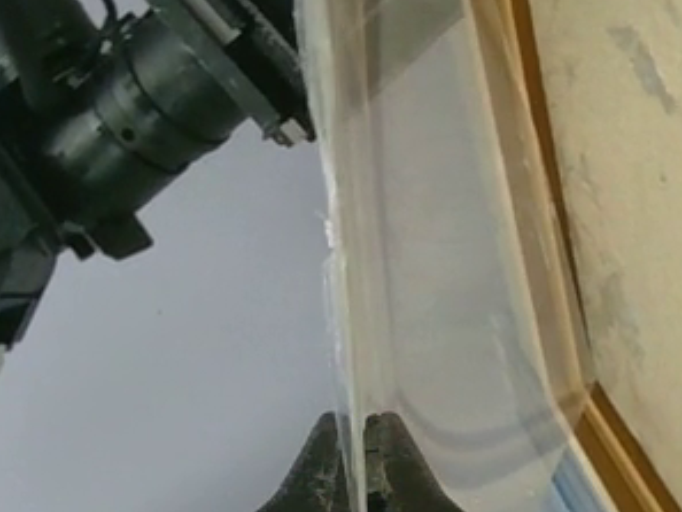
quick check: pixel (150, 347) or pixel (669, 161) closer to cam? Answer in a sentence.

Pixel (669, 161) is nearer the lens.

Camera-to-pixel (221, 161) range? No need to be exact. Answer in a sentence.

That's 624 millimetres.

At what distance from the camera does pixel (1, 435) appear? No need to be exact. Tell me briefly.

About 673 millimetres from the camera.

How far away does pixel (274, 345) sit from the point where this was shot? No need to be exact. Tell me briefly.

675 millimetres.

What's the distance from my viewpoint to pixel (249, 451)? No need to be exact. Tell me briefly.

Estimated at 705 millimetres.

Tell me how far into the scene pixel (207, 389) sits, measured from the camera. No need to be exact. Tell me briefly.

About 681 millimetres.

